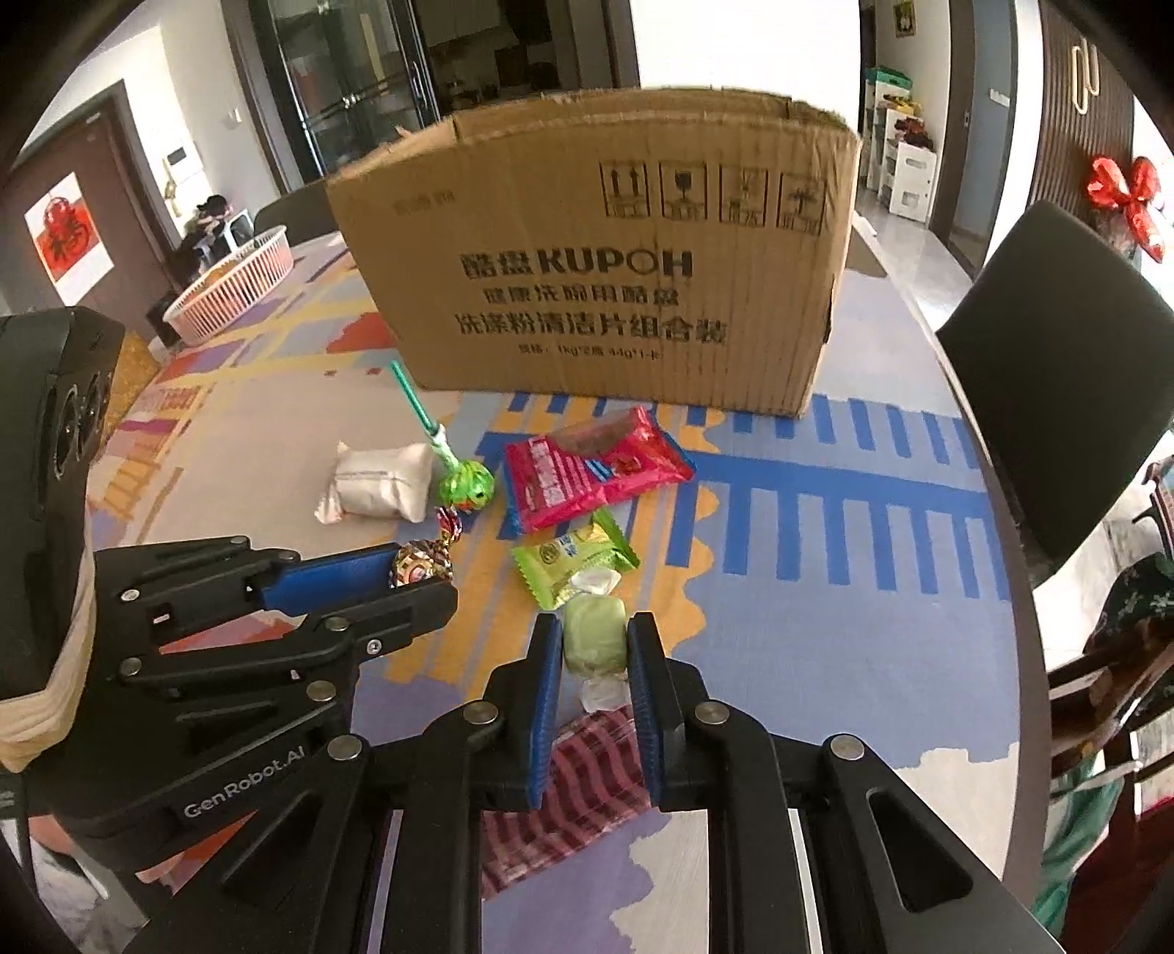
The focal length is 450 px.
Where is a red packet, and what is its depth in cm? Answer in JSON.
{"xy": [552, 472], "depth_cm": 19.7}
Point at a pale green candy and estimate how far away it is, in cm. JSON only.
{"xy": [593, 621], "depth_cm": 12.1}
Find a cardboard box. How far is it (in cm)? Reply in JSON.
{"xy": [609, 243], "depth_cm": 15.8}
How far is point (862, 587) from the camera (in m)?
0.163
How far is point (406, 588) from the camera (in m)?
0.130
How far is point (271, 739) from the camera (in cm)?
6.2
